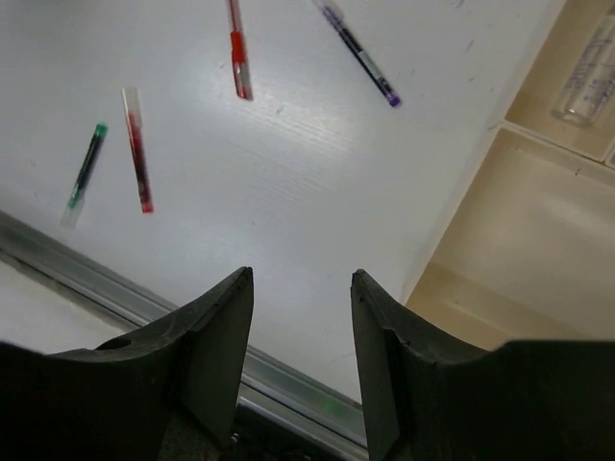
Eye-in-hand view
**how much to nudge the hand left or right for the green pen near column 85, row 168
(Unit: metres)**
0.274 m to the left

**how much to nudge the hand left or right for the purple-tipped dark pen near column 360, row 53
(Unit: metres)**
0.046 m to the right

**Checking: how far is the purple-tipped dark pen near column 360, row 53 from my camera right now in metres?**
0.351 m

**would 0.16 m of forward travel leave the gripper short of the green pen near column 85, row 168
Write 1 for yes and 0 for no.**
1

